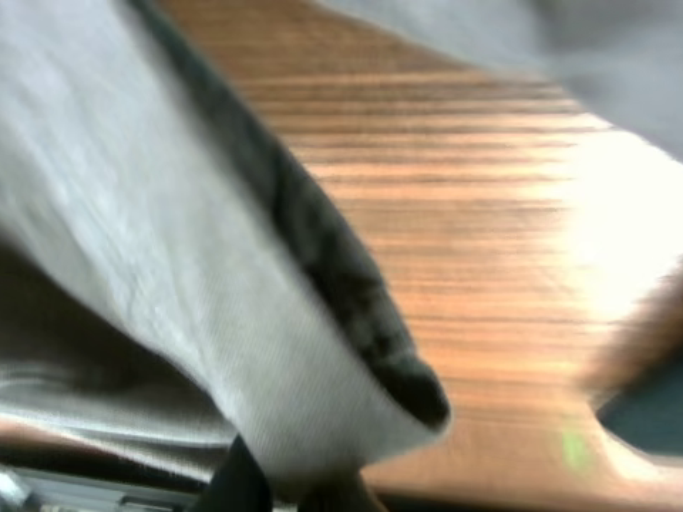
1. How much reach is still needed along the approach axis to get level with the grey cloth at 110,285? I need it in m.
0.066 m from the fingertips.
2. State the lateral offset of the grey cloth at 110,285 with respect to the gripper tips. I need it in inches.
Close to 2.3 in to the left.
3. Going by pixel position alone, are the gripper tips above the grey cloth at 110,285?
No.
